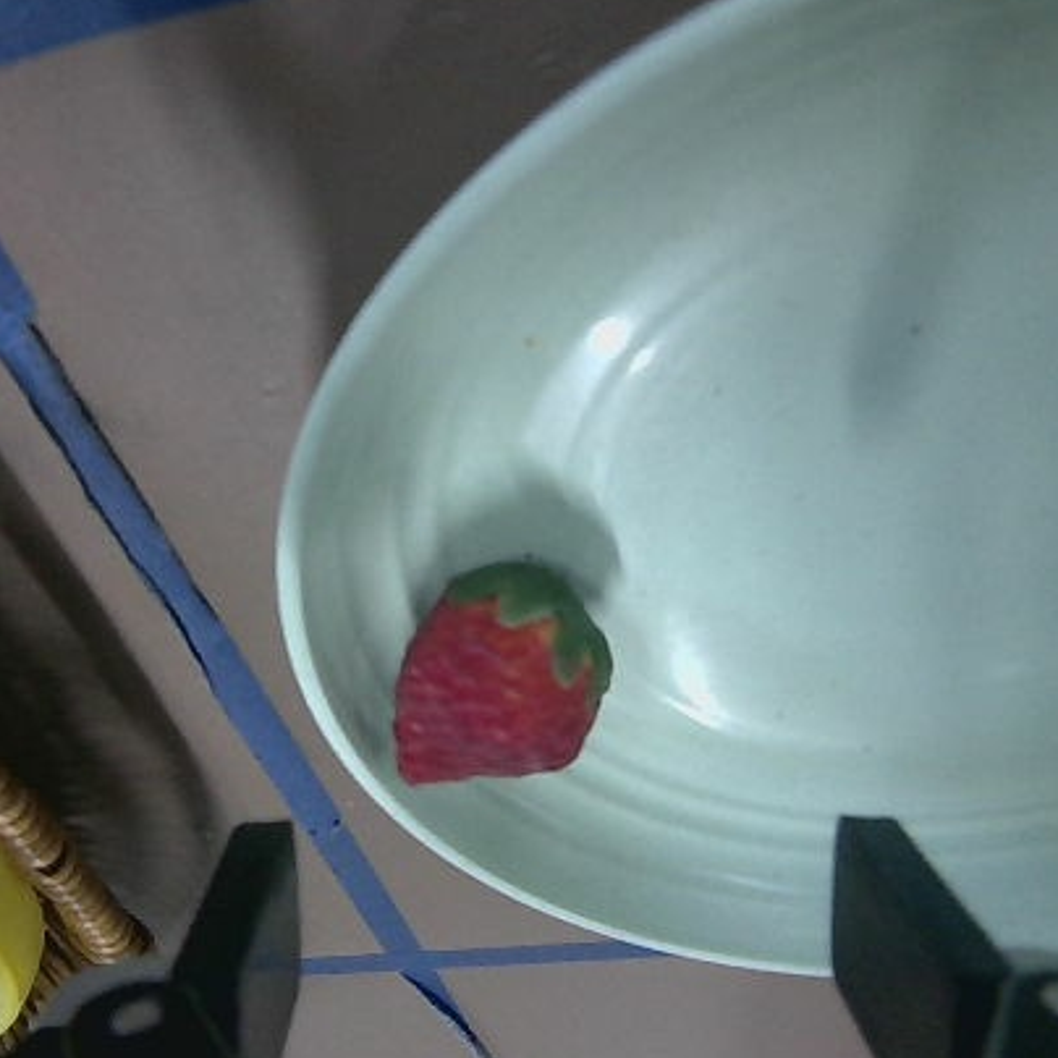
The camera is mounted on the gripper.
Is the strawberry near x=501, y=684 thinner than 2 cm across?
A) No
B) Yes
A)
in this photo, which way does the plate near x=862, y=333 have to slide to end up at the strawberry near x=501, y=684: right or left?
A) left
B) right
A)
Judging by the image, which way, down or up, should the plate near x=862, y=333 go to reach the strawberry near x=501, y=684?
A) up
B) down
B)
